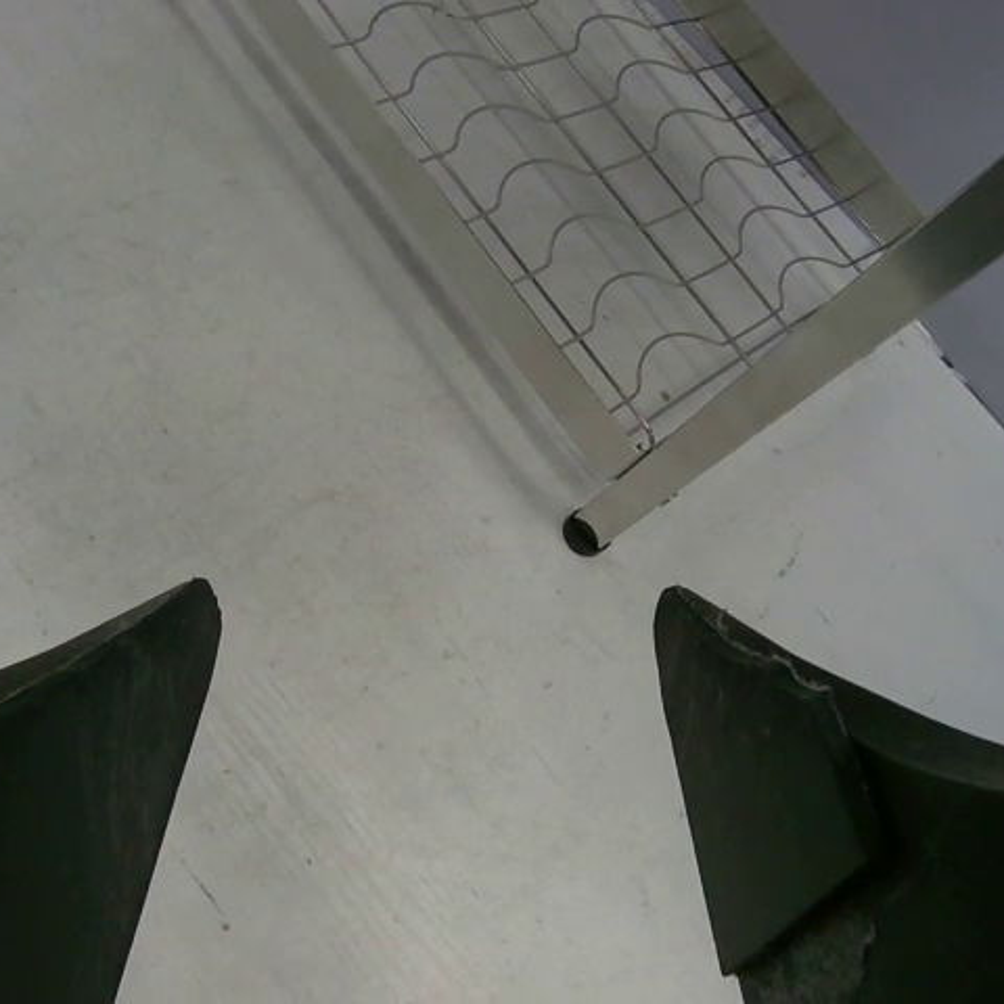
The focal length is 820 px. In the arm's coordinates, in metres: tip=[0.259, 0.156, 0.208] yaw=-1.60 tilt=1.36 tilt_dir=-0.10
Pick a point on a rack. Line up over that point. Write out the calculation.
Rack: pixel (624, 176)
Where the gripper would land: (280, 769)
Gap right in the image ≈ 0.142 m
Gap up in the image ≈ 0.310 m
Image right, in the arm's axes = (cos(yaw), sin(yaw)) = (cos(-1.60), sin(-1.60)) = (-0.029, -1.000)
Image up, in the arm's axes = (-sin(yaw), cos(yaw)) = (1.000, -0.029)
Move = gap right × image right + gap up × image up = 0.142 × (-0.029, -1.000) + 0.310 × (1.000, -0.029) = (0.306, -0.151) m
New position = tip + move = (0.259, 0.156) + (0.306, -0.151) = (0.565, 0.005) m
Length of the move = √(0.306² + (-0.151)²) = 0.341 m
Lined up already (within 0.02 m)? 0.341 ≥ 0.02, so no
